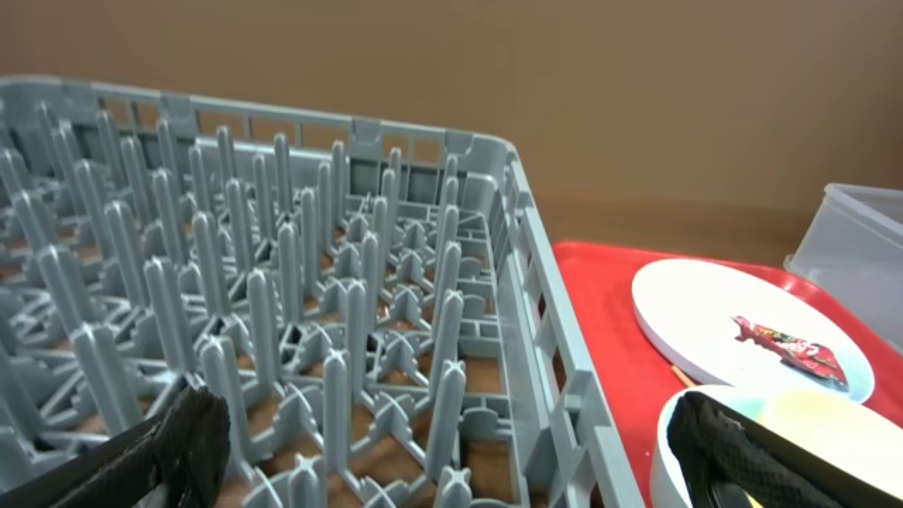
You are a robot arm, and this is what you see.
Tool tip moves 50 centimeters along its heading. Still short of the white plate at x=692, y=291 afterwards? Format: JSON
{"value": false}
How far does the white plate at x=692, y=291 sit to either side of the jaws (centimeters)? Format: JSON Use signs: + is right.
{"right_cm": 23.2}
